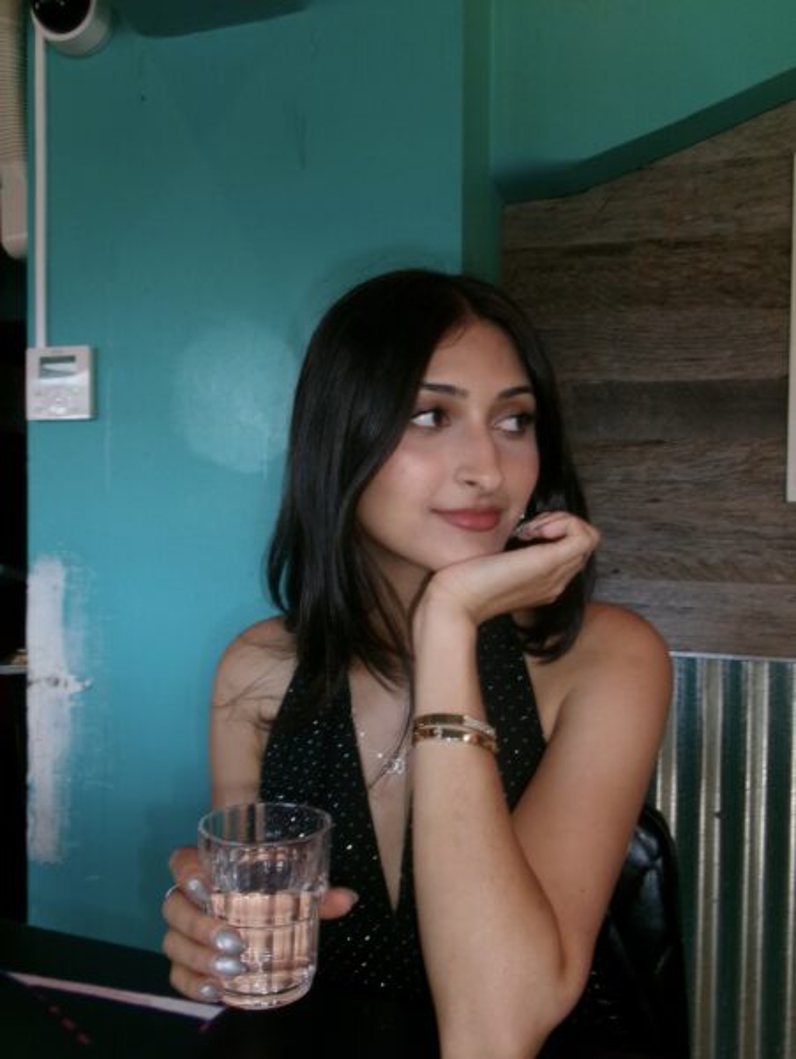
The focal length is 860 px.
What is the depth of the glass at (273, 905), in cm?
53.7
